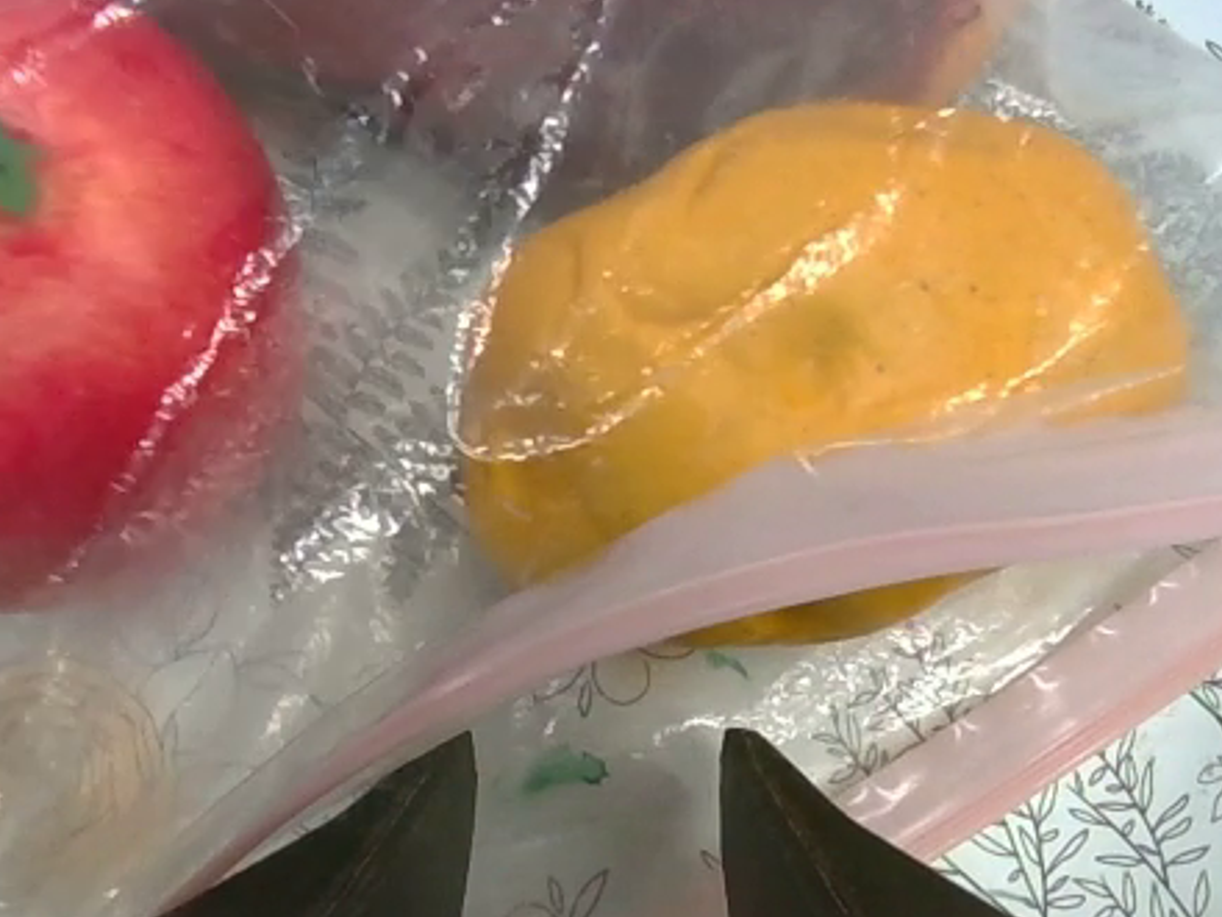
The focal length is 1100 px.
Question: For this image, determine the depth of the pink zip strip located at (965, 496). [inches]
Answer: It's 5.2 inches away.

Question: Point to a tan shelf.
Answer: There isn't a tan shelf in this view.

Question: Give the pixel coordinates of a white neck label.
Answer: I can't answer that: there isn't a white neck label in the photo.

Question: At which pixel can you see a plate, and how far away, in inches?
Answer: This image doesn't seem to have a plate in it.

